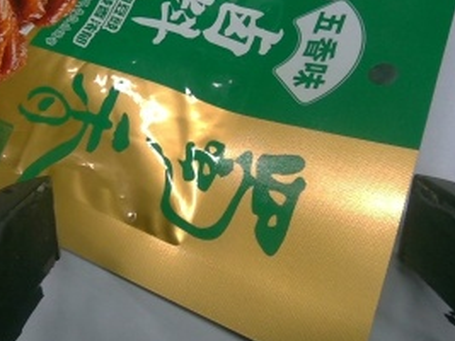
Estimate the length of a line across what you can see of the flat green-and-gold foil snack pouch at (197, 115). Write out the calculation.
True span ≈ 13.2 cm
Endpoints: (18, 68), (412, 173)
Span in pixels = sqrt((412 - 18)^2 + (173 - 68)^2) = 408 px
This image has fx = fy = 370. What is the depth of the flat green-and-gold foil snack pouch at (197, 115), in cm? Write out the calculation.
Distance = focal length * true span / span in pixels = 370 * 13.2 / 408 = 12.0 cm
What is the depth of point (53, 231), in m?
0.088
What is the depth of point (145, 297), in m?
0.104
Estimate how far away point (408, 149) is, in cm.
9.7
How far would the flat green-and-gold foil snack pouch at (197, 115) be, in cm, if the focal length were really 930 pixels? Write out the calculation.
Distance = focal length * true span / span in pixels = 930 * 13.2 / 408 = 30.1 cm
